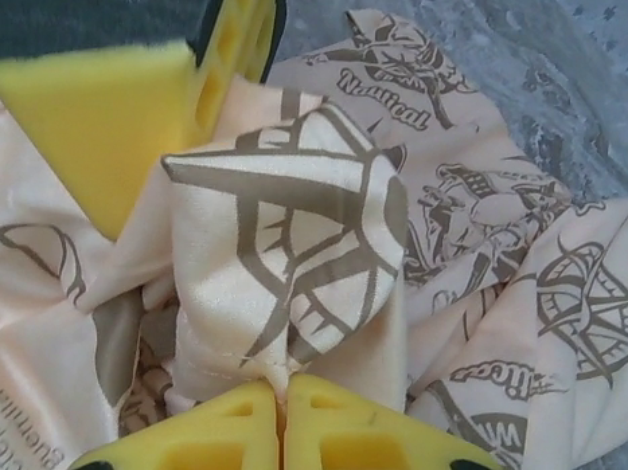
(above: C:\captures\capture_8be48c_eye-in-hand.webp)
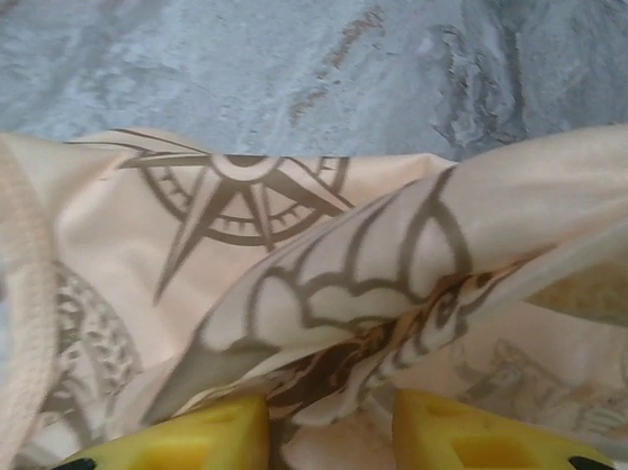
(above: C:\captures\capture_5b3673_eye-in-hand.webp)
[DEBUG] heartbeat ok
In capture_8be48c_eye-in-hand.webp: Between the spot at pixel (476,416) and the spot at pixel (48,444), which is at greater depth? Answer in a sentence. As for the spot at pixel (476,416) and the spot at pixel (48,444), the farther away is the spot at pixel (476,416).
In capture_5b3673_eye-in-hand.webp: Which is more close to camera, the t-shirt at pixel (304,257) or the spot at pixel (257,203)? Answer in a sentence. Of the t-shirt at pixel (304,257) and the spot at pixel (257,203), the shallower in depth is the t-shirt at pixel (304,257).
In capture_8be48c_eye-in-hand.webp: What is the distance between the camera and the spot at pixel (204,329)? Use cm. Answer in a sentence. The z-distance from the camera to the spot at pixel (204,329) is 8.8 cm.
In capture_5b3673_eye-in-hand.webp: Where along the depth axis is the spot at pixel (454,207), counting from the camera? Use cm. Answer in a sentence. In camera coordinates, the spot at pixel (454,207) has a depth of 6.7 cm.
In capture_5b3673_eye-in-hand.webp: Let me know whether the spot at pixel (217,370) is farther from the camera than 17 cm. No.
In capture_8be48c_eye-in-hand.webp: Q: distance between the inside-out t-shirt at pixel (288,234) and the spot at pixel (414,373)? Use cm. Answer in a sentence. The inside-out t-shirt at pixel (288,234) and the spot at pixel (414,373) are 14.1 cm apart.
